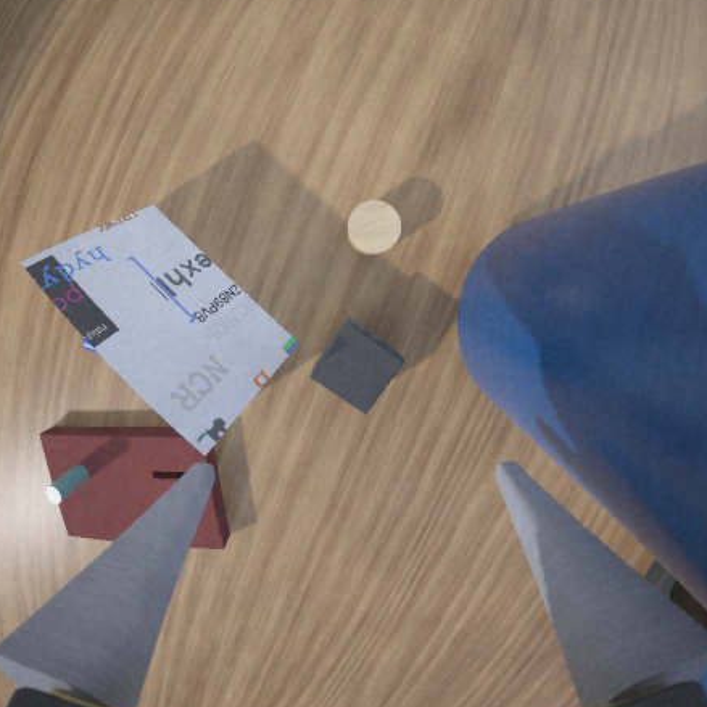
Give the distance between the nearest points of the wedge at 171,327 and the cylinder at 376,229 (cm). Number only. 5.7
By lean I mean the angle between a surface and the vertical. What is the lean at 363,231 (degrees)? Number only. 90
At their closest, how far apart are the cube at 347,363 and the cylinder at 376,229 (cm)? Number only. 3.4
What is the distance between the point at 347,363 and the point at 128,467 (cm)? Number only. 14.5
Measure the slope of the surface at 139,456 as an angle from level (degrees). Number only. 0
